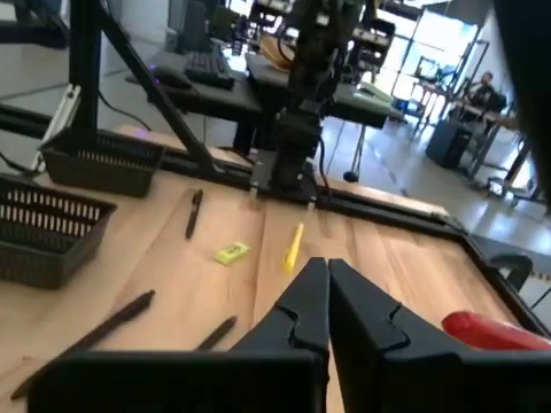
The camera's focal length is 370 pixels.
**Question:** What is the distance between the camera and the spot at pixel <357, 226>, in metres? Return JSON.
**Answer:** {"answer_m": 0.670}

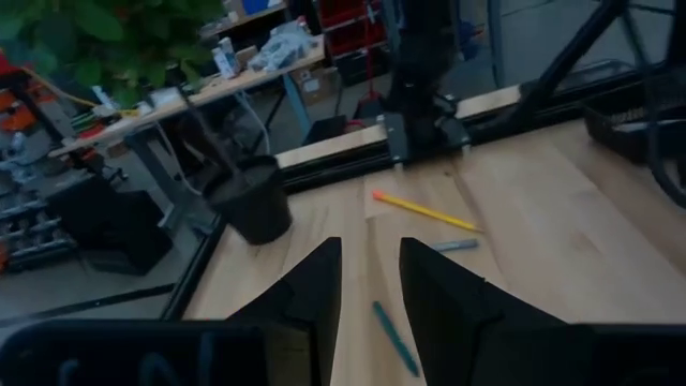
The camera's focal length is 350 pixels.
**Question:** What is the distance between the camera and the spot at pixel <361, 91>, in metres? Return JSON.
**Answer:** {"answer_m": 3.559}

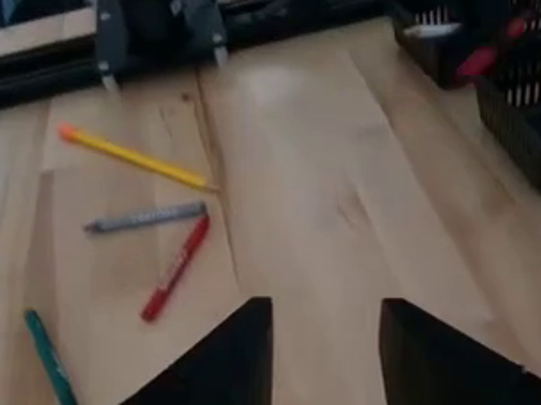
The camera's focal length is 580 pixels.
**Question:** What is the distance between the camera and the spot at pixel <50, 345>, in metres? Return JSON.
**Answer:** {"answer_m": 0.343}

